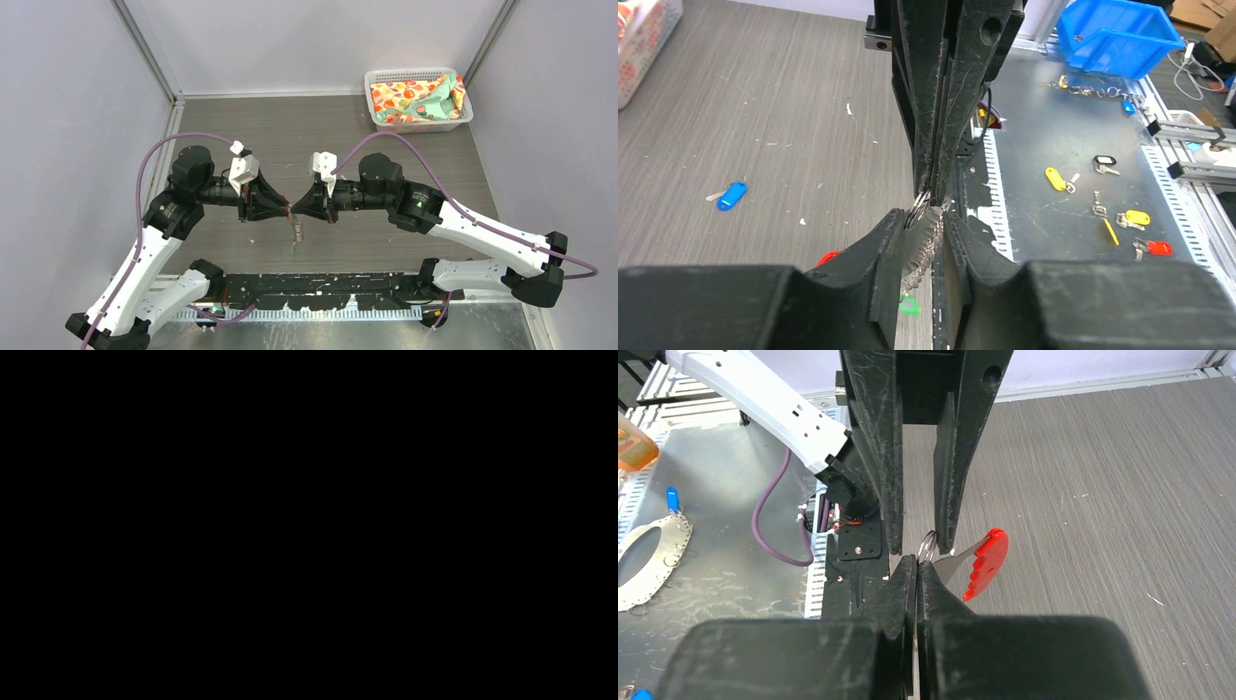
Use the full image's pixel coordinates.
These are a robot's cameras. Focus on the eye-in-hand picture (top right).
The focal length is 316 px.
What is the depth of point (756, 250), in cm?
42.7
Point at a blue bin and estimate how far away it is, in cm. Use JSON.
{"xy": [1121, 32], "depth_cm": 68.2}
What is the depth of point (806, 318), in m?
0.044
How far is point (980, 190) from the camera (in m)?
0.538
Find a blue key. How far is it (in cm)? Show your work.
Location: (731, 196)
Opposite edges: (719, 209), (744, 183)
Apparent size = sqrt((744 - 719)^2 + (209 - 183)^2) = 36 px
Actual size ≈ 4.9 cm
Distance = focal length * actual size / apparent size = 316 * 4.9 / 36 = 43.0 cm
